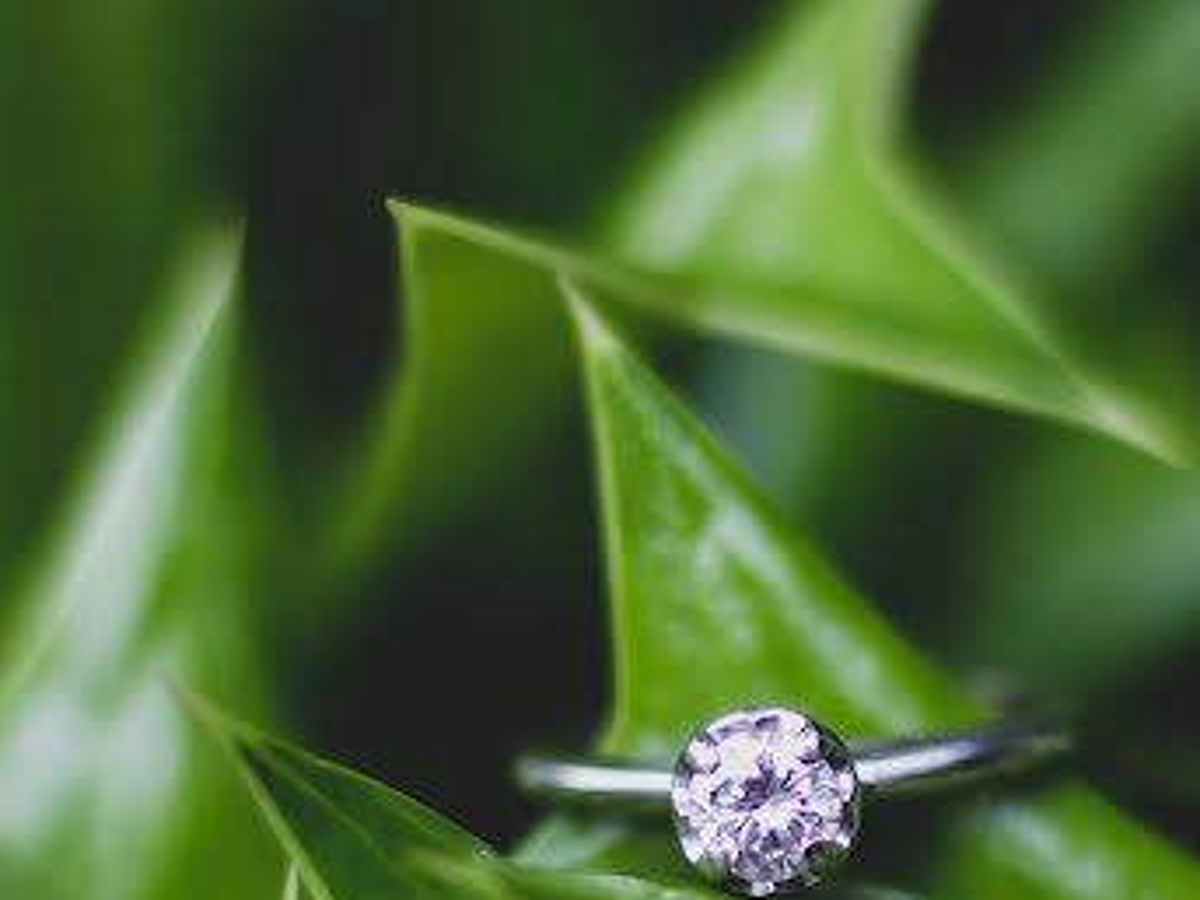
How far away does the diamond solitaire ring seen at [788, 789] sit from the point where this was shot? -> 0.148 metres
